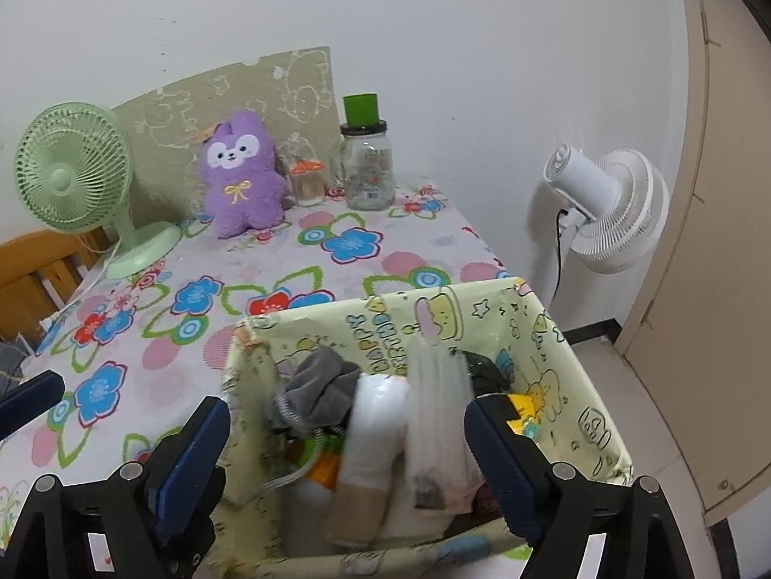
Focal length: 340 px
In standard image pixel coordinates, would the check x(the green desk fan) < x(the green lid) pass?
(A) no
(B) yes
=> (B)
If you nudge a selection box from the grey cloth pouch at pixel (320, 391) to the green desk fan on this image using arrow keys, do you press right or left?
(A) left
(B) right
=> (A)
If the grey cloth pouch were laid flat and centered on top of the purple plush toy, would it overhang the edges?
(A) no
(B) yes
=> (A)
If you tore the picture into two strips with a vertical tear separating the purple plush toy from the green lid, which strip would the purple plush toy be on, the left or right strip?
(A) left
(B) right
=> (A)
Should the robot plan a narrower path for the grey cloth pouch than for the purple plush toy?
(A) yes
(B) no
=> (A)
